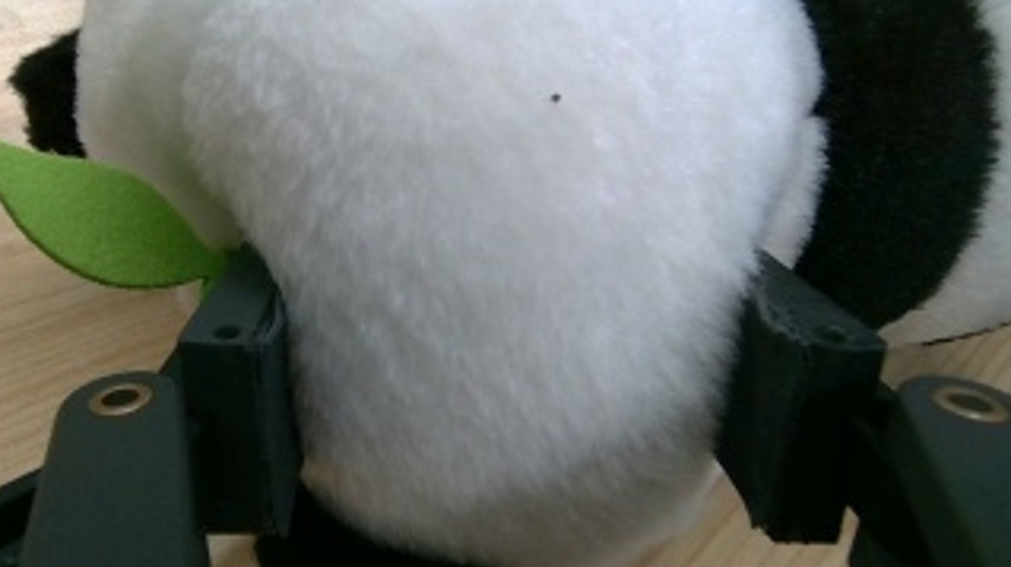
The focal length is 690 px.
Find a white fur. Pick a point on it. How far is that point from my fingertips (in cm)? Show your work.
Where the fingertips would meet: at (486, 278), depth ≈ 11.2 cm
White fur: at (343, 33), depth ≈ 9.3 cm
Ahead = object depth - fingertip depth = 9.3 - 11.2 = -1.9 cm
Right of the fingertips ≈ -2.1 cm
Down from the fingertips ≈ -3.4 cm
Straight-line distance = sqrt(ahead^2 + right^2 + down^2) = sqrt((-1.9)^2 + (-2.1)^2 + (-3.4)^2) = 4.4 cm
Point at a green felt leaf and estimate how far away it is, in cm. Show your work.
Location: (90, 213)
Edges: (66, 263), (113, 169)
Apparent size = sqrt((113 - 66)^2 + (263 - 169)^2) = 105 px
Actual size ≈ 1.8 cm
Distance = focal length * actual size / apparent size = 690 * 1.8 / 105 = 11.8 cm
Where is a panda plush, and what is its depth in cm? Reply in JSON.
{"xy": [521, 99], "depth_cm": 9.0}
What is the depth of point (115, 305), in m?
0.160
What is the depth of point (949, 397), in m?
0.066
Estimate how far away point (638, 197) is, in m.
0.091
